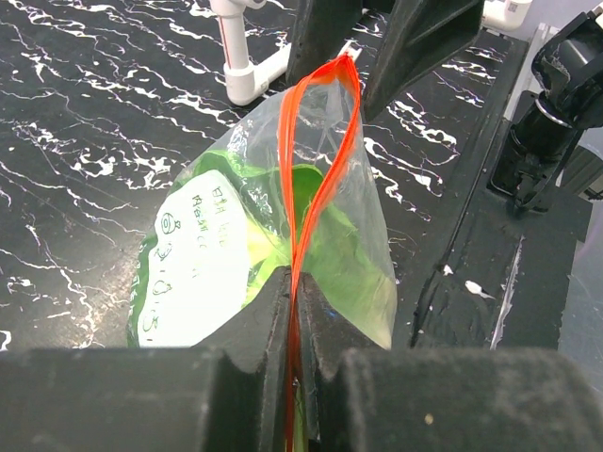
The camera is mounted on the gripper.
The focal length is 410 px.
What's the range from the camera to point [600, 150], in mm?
About 518 millimeters.
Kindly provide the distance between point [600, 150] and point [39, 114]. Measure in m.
About 0.681 meters.
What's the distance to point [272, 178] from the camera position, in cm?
About 15.7 centimeters.
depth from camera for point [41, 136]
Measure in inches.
About 17.1 inches.
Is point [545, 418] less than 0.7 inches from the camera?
No.
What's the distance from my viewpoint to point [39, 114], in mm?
About 450 millimeters.
